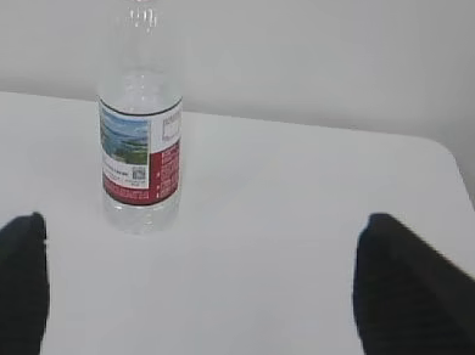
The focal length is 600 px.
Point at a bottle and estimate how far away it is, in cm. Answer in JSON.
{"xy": [140, 103], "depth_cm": 41.7}
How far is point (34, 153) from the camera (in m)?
0.563
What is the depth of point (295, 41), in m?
0.603
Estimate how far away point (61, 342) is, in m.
0.407
